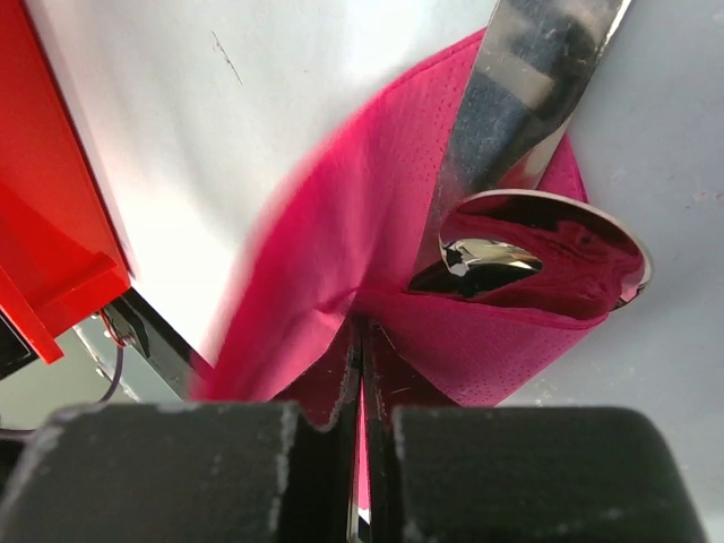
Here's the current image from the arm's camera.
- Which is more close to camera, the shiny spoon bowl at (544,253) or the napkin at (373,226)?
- The shiny spoon bowl
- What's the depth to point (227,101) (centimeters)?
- 14.0 centimeters
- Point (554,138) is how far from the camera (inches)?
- 3.0 inches
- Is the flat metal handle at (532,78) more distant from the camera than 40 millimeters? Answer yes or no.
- Yes
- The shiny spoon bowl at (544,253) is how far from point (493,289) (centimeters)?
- 1.8 centimeters
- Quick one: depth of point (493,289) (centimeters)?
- 10.6 centimeters
